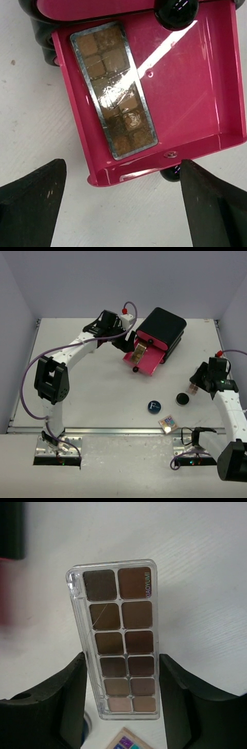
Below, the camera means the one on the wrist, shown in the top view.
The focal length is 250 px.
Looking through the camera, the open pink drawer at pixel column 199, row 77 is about 26.7 cm away.
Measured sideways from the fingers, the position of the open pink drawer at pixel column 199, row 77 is 8.0 cm right.
